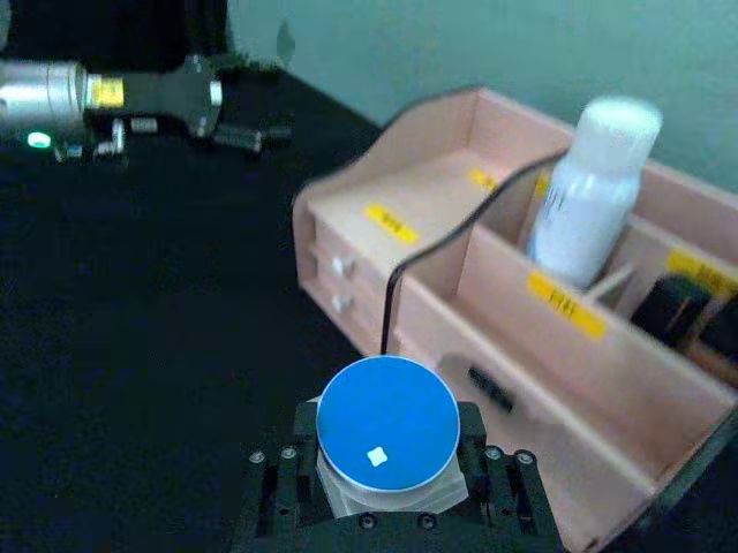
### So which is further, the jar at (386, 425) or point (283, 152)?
point (283, 152)

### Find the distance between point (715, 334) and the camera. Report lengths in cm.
21.5 centimetres

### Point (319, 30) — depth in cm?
69.5 centimetres

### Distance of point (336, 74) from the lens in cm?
70.6 centimetres

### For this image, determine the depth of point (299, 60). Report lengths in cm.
77.9 centimetres

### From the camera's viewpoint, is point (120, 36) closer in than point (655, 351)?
no

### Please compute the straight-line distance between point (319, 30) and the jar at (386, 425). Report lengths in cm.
69.9 centimetres

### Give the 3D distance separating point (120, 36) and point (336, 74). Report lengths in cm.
43.9 centimetres

